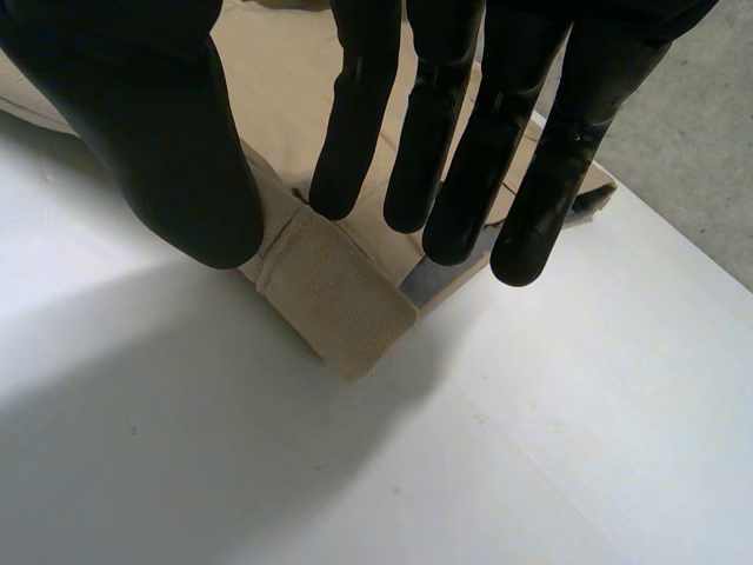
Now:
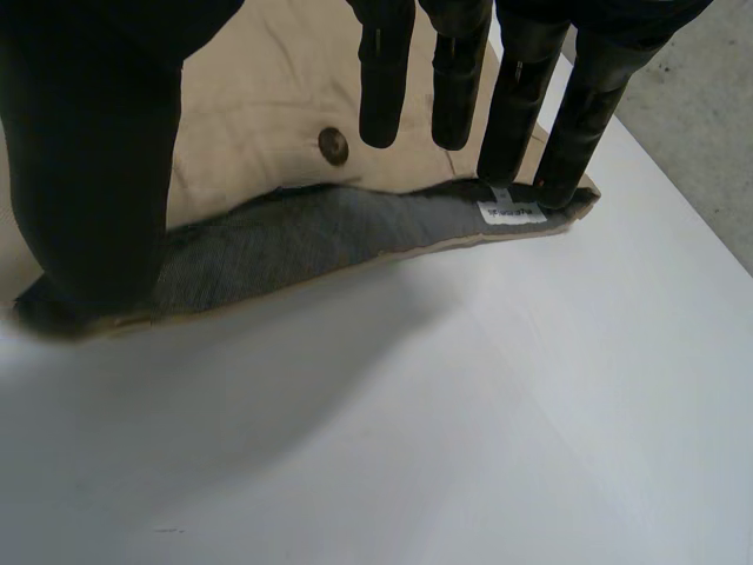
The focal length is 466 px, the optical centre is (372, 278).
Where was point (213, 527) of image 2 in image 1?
out of view
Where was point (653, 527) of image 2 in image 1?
out of view
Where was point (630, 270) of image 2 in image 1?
[651, 317]
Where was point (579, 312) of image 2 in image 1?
[621, 389]
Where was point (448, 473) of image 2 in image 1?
out of view
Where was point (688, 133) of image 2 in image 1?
[658, 156]
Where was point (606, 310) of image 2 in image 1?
[646, 377]
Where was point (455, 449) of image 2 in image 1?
out of view
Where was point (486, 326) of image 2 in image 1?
[525, 448]
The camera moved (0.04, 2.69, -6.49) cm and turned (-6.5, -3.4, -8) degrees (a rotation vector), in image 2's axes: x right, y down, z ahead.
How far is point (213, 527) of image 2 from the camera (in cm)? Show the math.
In image 1: out of view, so can't triangulate
Depth ≈ 12.9 cm
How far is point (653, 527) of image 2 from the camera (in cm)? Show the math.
In image 1: out of view, so can't triangulate
Depth ≈ 23.7 cm
